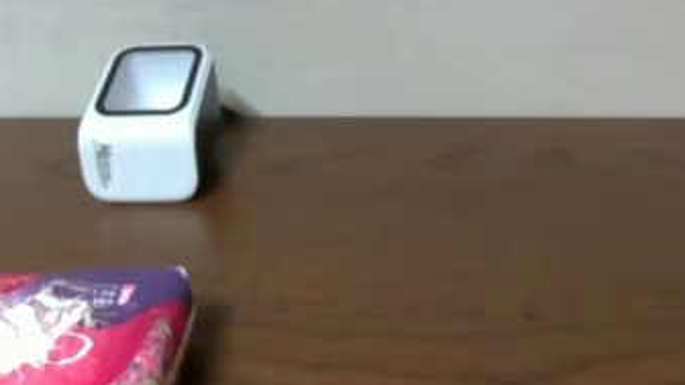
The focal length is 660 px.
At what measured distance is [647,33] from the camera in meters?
0.545

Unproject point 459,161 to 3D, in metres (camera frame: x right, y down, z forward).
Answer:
(0.094, -0.024, 0.528)

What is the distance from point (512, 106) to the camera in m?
0.591

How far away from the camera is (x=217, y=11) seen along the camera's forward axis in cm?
57.9

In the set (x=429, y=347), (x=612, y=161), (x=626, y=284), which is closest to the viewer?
(x=429, y=347)

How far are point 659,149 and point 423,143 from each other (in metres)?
0.189

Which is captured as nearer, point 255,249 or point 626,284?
point 626,284

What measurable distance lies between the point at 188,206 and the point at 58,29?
0.244m

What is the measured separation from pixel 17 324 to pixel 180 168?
0.660 feet

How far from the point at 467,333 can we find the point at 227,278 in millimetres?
152

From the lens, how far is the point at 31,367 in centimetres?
27.0

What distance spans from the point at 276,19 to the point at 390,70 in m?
0.108

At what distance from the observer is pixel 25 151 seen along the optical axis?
1.944ft

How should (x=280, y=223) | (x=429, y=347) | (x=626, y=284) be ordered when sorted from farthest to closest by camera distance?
(x=280, y=223)
(x=626, y=284)
(x=429, y=347)

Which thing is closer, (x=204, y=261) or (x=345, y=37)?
(x=204, y=261)

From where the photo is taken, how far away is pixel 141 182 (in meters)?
0.484

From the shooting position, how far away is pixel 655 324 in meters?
0.353

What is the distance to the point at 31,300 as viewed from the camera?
0.305 metres

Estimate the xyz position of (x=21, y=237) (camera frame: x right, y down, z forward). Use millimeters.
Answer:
(-226, 32, 465)

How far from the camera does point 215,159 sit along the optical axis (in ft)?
1.822

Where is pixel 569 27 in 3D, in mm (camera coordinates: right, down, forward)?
(189, -137, 551)

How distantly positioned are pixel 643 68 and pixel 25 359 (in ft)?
1.681

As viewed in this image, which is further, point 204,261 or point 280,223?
point 280,223
